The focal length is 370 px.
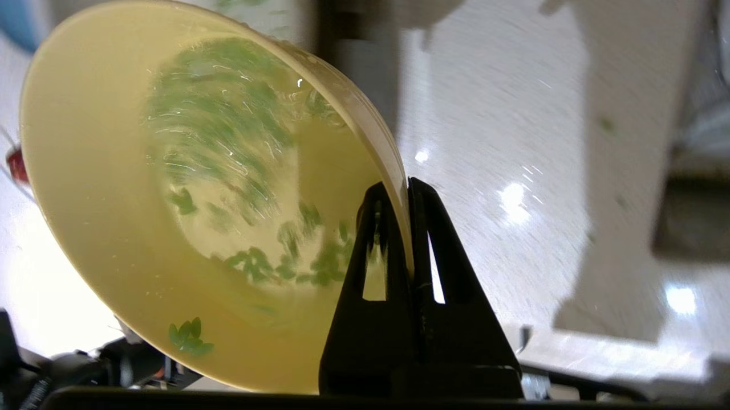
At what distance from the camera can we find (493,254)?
39.2 centimetres

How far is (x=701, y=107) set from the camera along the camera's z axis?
29.0 cm

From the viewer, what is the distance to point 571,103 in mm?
320

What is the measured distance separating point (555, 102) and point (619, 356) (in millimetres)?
270

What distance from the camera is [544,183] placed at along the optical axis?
0.350 m

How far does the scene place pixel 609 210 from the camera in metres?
0.338

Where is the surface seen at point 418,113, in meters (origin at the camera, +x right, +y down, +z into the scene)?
(0.051, -0.089, 0.369)

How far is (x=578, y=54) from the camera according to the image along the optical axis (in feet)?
1.004

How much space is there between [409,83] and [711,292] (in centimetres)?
34.2

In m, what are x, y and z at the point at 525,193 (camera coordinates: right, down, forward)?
(0.154, -0.008, 0.360)

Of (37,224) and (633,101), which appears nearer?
(633,101)

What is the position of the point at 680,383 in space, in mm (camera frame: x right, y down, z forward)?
(311, 182, 361)

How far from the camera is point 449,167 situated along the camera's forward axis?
37.8 cm

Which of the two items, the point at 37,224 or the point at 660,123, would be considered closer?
the point at 660,123

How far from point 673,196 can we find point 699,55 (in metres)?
0.114

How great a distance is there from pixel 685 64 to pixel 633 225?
0.455 feet

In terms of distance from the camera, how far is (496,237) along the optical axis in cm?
38.5

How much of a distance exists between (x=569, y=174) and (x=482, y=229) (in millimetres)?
98

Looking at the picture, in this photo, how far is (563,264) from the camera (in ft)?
1.213

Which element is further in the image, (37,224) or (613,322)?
(37,224)
